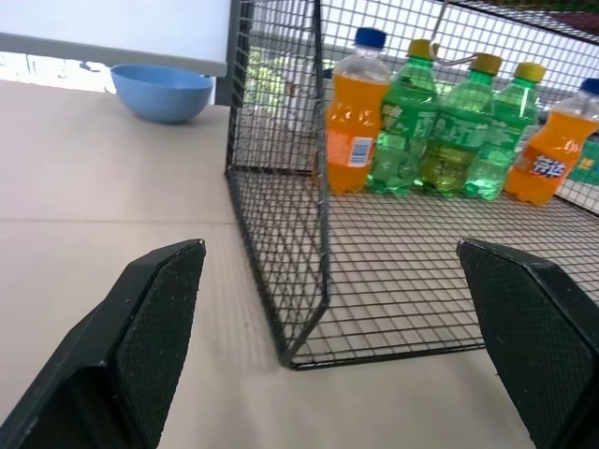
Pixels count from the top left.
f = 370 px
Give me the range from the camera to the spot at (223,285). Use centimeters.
Approx. 23.7 centimeters.
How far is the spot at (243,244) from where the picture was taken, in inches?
Approx. 11.1 inches.
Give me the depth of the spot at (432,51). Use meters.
Approx. 0.364 meters.
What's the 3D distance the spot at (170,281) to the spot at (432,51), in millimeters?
Approx. 374 millimeters.
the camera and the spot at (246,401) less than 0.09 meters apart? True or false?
False.
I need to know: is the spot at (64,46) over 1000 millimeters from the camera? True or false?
False.
